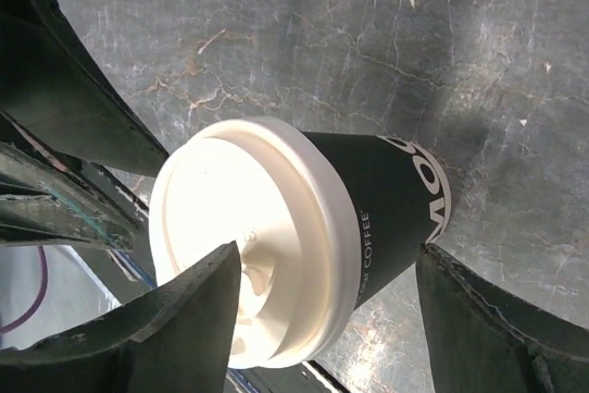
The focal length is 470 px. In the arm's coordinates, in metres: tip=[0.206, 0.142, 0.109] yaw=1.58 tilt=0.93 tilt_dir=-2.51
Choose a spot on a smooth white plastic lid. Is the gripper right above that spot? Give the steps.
Smooth white plastic lid: at (249, 189)
Going straight down, the gripper lands at: (327, 252)
Offset right in the image: about -0.016 m
Offset up in the image: about 0.021 m
Image right, in the arm's axes = (cos(yaw), sin(yaw)) = (cos(1.58), sin(1.58)) = (-0.009, 1.000)
Image up, in the arm's axes = (-sin(yaw), cos(yaw)) = (-1.000, -0.009)
Move = offset right * image right + offset up * image up = -0.016 * (-0.009, 1.000) + 0.021 * (-1.000, -0.009) = (-0.021, -0.016) m
Target = tip + move = (0.206, 0.142) + (-0.021, -0.016) = (0.185, 0.126) m
Length of the move = sqrt((-0.021)^2 + (-0.016)^2) = 0.026 m
Lined up (within 0.02 m)? 0.026 >= 0.02, so no
